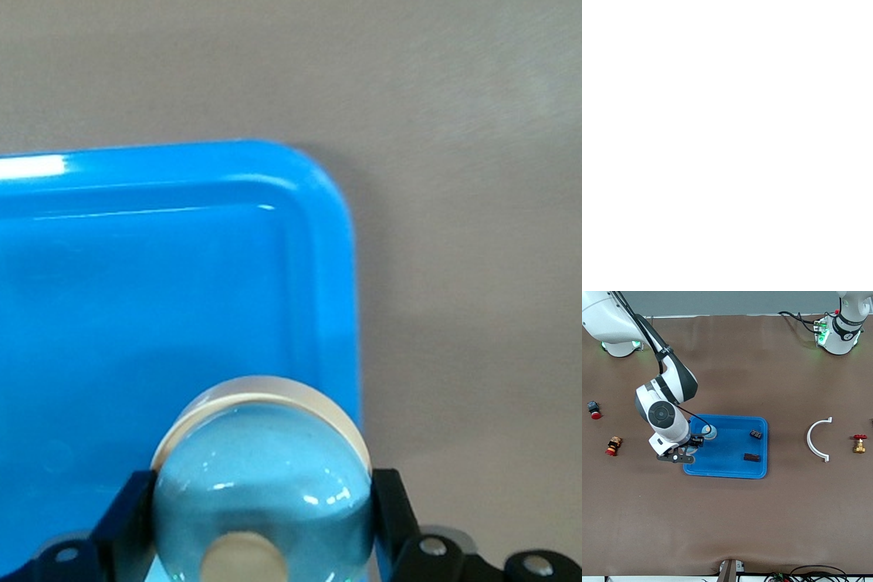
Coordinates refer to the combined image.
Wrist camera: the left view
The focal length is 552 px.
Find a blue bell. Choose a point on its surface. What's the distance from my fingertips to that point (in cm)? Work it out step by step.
Where the fingertips would meet: pixel (263, 493), depth: about 16.4 cm
Blue bell: pixel (254, 477), depth: about 12.7 cm
Forward = object depth - fingertip depth = 12.7 - 16.4 = -3.7 cm
Right of the fingertips: about 0.0 cm
Down from the fingertips: about -1.7 cm
Straight-line distance = sqrt(forward^2 + right^2 + down^2) = sqrt((-3.7)^2 + 0.0^2 + (-1.7)^2) = 4.1 cm
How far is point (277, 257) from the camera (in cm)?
22.9
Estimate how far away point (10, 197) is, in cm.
20.2
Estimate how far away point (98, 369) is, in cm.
24.2
